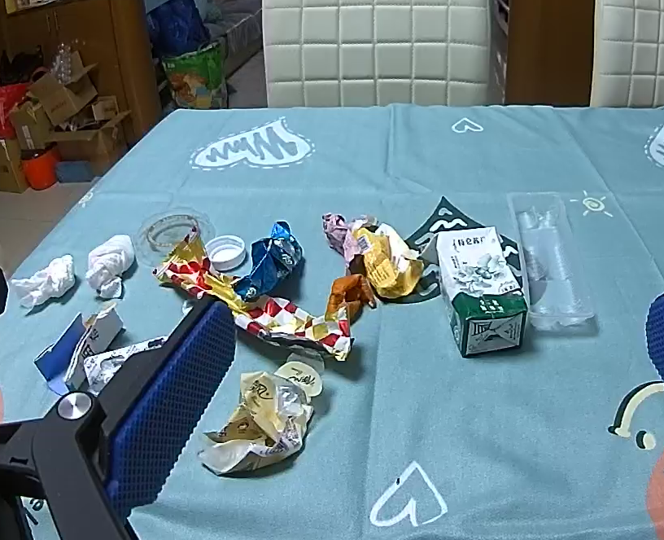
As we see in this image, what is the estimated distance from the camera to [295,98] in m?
0.845

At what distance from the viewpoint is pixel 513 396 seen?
0.313 metres

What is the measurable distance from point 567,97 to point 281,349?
78.11 inches

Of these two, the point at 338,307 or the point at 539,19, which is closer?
the point at 338,307

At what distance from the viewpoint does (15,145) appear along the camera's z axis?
219.2cm

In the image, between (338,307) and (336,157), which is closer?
(338,307)

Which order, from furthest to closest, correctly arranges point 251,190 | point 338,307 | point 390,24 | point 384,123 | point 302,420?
point 390,24
point 384,123
point 251,190
point 338,307
point 302,420

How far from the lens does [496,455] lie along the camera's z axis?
0.281 m

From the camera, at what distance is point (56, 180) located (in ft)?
7.647

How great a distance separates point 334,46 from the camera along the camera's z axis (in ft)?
2.595

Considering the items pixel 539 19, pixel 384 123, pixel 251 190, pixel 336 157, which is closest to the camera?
pixel 251 190

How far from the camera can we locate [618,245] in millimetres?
413

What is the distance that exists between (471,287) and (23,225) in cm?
230.9

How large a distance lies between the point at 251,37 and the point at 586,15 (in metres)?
2.648

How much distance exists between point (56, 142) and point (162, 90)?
703 mm

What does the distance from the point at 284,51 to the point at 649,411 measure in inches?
30.15

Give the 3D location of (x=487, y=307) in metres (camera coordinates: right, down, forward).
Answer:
(0.103, 0.027, 0.329)

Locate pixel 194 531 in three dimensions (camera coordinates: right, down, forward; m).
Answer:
(-0.087, 0.156, 0.261)

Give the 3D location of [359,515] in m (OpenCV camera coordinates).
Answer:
(0.008, 0.142, 0.265)

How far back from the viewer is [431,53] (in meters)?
0.765

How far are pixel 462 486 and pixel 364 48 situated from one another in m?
0.718

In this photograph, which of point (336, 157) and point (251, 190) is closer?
point (251, 190)

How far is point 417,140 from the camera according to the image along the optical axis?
2.037 feet
